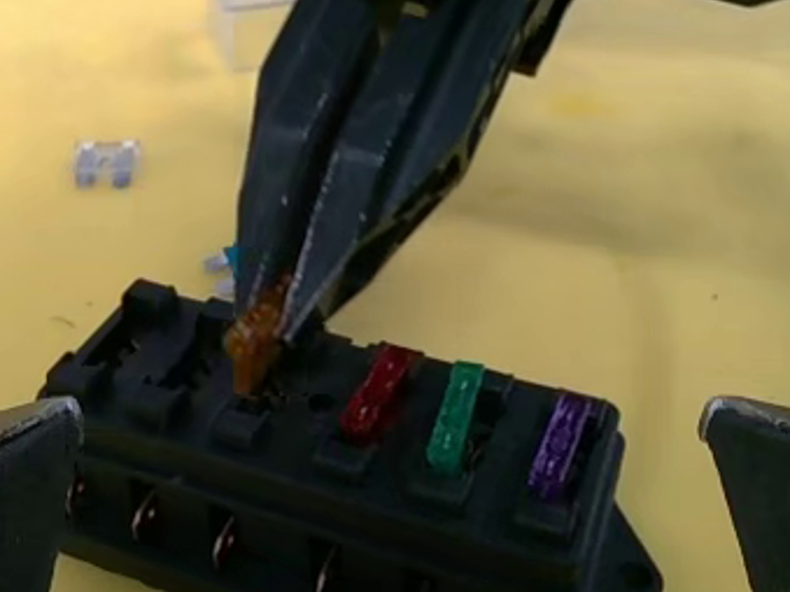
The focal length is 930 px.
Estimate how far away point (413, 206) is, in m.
0.146
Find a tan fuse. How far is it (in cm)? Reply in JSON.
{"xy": [255, 346], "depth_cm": 14.2}
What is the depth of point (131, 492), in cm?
14.3
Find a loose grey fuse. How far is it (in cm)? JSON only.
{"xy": [108, 161], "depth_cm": 25.4}
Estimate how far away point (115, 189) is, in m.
0.251
